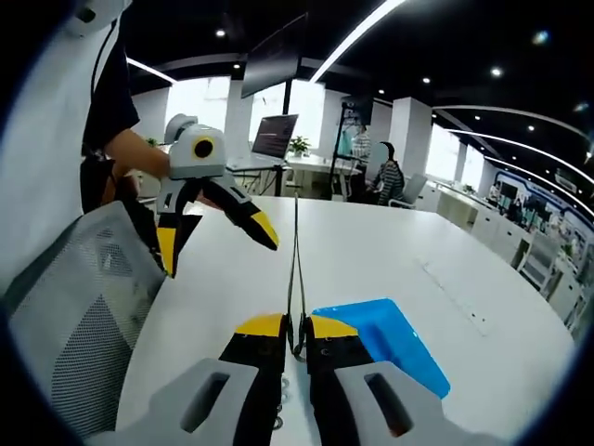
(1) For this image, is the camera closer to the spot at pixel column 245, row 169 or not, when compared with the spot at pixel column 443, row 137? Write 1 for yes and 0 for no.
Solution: 1
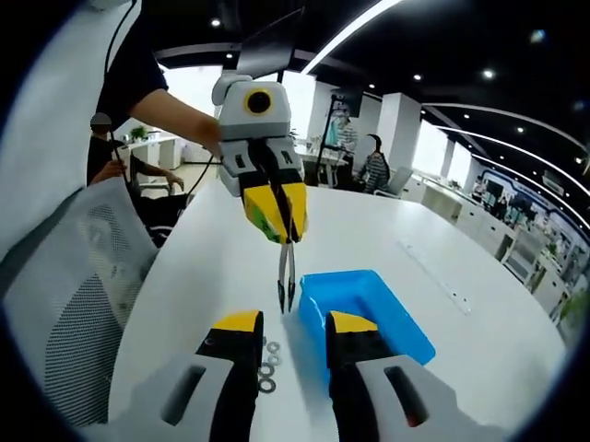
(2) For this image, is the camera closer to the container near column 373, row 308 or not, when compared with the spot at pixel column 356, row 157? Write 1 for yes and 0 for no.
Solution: 1
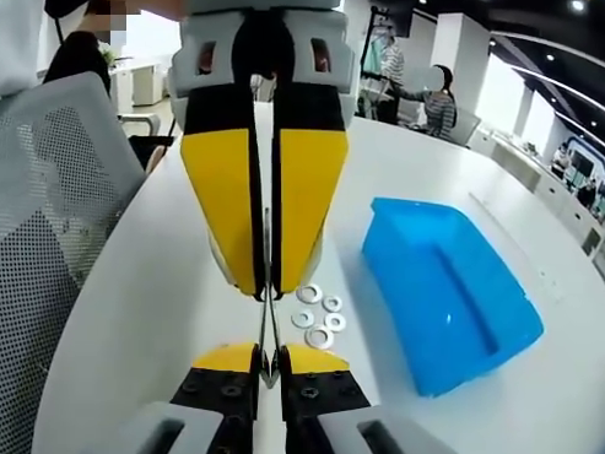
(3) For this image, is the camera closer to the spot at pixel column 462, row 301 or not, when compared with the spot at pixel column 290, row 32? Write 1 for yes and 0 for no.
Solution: 0
